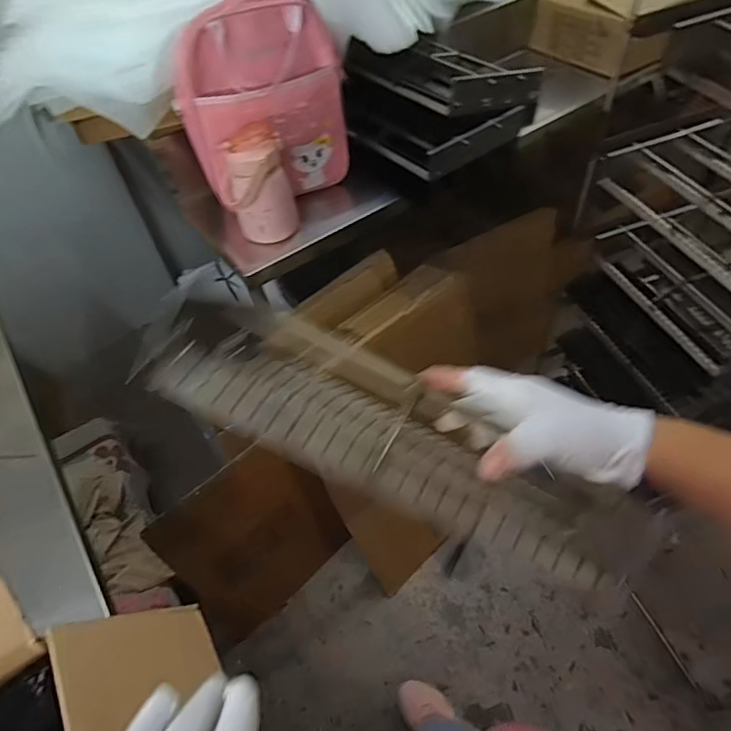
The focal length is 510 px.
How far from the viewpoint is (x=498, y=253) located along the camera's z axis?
1443 mm

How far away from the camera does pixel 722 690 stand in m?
1.032

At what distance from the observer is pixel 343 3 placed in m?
0.875

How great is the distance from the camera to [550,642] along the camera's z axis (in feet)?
3.889

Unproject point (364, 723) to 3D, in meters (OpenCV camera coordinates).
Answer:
(-0.003, 0.785, 1.114)

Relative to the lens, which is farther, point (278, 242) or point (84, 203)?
point (84, 203)

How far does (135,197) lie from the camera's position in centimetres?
161.6

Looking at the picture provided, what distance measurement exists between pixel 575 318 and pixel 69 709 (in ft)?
3.358

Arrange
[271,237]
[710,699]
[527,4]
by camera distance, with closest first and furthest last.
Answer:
1. [271,237]
2. [710,699]
3. [527,4]

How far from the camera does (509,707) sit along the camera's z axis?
3.680ft

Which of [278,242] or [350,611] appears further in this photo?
[350,611]

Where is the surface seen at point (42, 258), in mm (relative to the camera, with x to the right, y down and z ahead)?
(-970, -323, 1528)

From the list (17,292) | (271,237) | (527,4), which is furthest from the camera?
(17,292)

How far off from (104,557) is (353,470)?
105.6 cm

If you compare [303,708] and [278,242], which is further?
[303,708]

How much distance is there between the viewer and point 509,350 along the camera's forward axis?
152.7cm

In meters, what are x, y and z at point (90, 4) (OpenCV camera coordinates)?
(-0.431, -0.567, 0.799)

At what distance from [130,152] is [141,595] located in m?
1.235

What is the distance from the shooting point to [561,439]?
327 mm

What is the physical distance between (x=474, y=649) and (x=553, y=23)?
1552mm

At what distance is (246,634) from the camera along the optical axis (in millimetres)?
1205

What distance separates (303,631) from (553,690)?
0.580 metres

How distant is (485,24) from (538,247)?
64.6 cm
